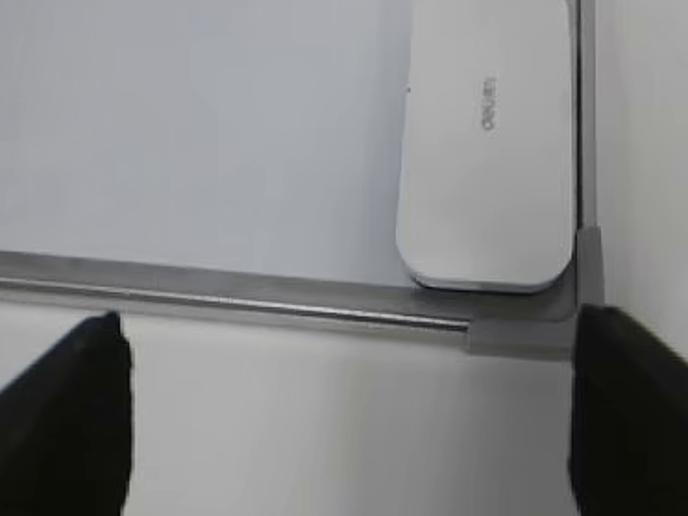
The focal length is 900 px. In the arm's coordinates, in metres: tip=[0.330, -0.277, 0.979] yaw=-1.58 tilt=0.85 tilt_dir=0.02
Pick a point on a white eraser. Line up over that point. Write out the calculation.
White eraser: pixel (489, 137)
Where the gripper would land: (355, 504)
Gap right in the image ≈ 0.051 m
Gap up in the image ≈ 0.123 m
Image right, in the arm's axes = (cos(yaw), sin(yaw)) = (cos(-1.58), sin(-1.58)) = (-0.009, -1.000)
Image up, in the arm's axes = (-sin(yaw), cos(yaw)) = (1.000, -0.009)
Move = gap right × image right + gap up × image up = 0.051 × (-0.009, -1.000) + 0.123 × (1.000, -0.009) = (0.123, -0.052) m
New position = tip + move = (0.330, -0.277) + (0.123, -0.052) = (0.453, -0.329) m
Distance to move = √(0.123² + (-0.052)²) = 0.134 m
Lined up to begin with (within 0.02 m)? 0.134 ≥ 0.02, so no
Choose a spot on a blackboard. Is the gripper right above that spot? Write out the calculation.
Blackboard: pixel (130, 280)
Where the gripper would land: (355, 504)
Gap right in the image ≈ -0.087 m
Gap up in the image ≈ 0.084 m
Image right, in the arm's axes = (cos(yaw), sin(yaw)) = (cos(-1.58), sin(-1.58)) = (-0.009, -1.000)
Image up, in the arm's axes = (-sin(yaw), cos(yaw)) = (1.000, -0.009)
Move = gap right × image right + gap up × image up = -0.087 × (-0.009, -1.000) + 0.084 × (1.000, -0.009) = (0.085, 0.086) m
New position = tip + move = (0.330, -0.277) + (0.085, 0.086) = (0.415, -0.191) m
Distance to move = √(0.085² + 0.086²) = 0.121 m
Lined up (within 0.02 m)? 0.121 ≥ 0.02, so no
